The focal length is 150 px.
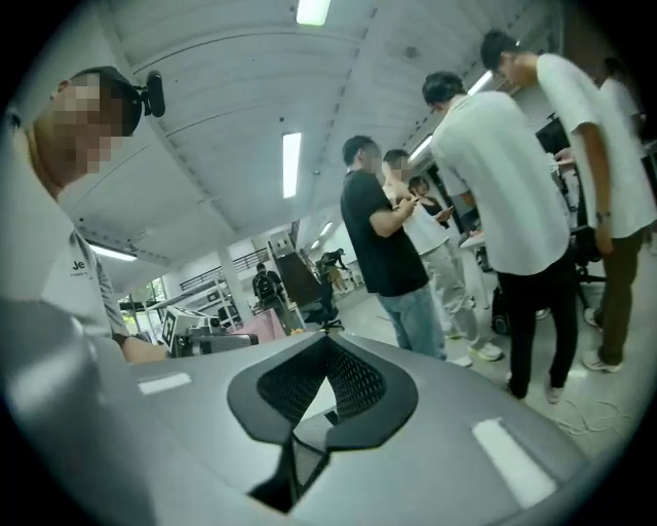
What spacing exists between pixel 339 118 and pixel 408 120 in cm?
146.6

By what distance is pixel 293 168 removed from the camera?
5.940 feet

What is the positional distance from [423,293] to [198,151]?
240.7cm

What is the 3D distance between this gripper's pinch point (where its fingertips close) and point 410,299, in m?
0.649

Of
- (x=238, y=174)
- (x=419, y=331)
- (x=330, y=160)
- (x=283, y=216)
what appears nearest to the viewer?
(x=419, y=331)

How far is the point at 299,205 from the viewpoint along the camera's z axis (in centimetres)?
379.3

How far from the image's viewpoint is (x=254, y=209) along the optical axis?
2987 mm

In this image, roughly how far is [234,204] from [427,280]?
3.099 meters

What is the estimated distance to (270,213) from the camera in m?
3.480

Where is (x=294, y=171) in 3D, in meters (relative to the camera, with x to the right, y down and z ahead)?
(-0.465, -1.132, 1.852)

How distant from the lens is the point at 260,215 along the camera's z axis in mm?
3330

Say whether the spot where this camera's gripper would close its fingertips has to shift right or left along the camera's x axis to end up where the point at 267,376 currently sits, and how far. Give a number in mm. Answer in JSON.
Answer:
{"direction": "left", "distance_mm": 22}

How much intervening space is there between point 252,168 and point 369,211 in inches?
85.55

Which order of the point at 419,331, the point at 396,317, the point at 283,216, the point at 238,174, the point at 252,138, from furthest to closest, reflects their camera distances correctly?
the point at 283,216, the point at 238,174, the point at 252,138, the point at 396,317, the point at 419,331

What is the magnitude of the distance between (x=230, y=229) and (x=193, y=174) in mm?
1561

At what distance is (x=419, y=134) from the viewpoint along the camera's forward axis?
2383 millimetres

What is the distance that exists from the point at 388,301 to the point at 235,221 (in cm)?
347.1

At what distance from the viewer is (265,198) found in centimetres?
284.0

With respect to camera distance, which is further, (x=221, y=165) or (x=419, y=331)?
(x=221, y=165)

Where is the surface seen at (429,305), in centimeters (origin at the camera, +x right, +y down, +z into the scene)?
(45.1, 21.5, 62.3)

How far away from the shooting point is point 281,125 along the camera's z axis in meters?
1.494

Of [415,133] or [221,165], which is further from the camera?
[415,133]

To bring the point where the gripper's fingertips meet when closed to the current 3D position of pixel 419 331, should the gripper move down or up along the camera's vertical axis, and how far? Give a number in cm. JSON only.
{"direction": "down", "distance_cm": 28.5}

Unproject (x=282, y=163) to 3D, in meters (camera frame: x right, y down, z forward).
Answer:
(-0.560, -1.120, 1.653)

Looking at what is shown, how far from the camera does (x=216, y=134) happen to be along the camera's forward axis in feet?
3.867

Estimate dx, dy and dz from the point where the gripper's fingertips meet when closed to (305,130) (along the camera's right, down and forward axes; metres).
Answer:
(-0.316, -1.729, 1.608)
